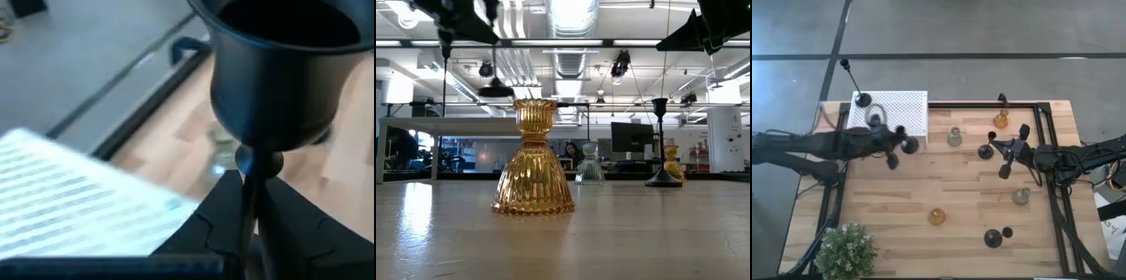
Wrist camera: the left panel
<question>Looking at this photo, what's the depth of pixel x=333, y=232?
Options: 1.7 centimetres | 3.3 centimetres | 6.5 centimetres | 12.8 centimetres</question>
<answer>6.5 centimetres</answer>
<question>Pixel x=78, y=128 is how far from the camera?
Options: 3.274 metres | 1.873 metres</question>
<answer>1.873 metres</answer>
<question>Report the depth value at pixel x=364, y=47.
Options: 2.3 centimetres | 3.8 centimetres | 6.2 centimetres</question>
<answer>6.2 centimetres</answer>
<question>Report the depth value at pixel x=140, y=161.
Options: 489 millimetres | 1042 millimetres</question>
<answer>489 millimetres</answer>
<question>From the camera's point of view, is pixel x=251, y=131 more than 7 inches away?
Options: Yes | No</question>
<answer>No</answer>
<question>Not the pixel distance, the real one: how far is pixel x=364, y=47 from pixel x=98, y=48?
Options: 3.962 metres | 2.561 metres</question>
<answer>2.561 metres</answer>
